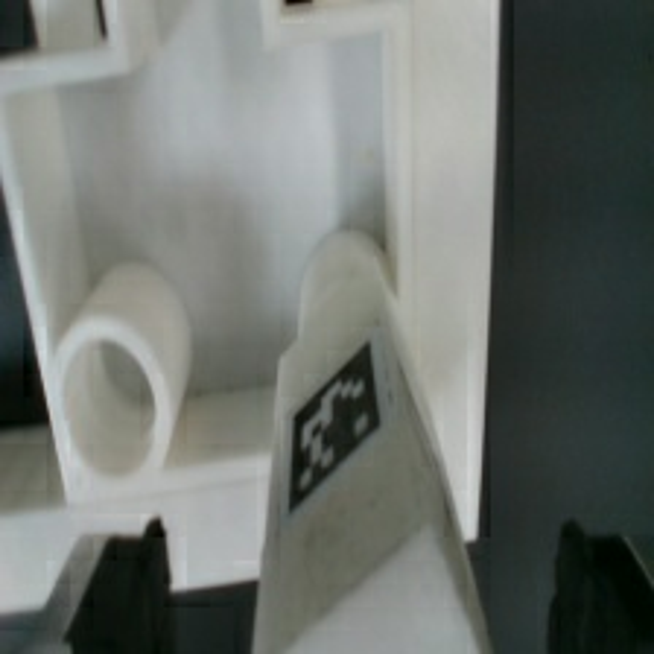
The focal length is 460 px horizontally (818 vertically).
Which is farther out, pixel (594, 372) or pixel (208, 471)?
pixel (594, 372)
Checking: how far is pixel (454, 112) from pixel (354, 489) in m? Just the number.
0.065
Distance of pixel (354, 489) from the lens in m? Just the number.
0.079
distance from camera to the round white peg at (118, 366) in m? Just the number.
0.155
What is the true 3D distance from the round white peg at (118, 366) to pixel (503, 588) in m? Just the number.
0.154
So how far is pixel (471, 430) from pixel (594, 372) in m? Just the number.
0.063
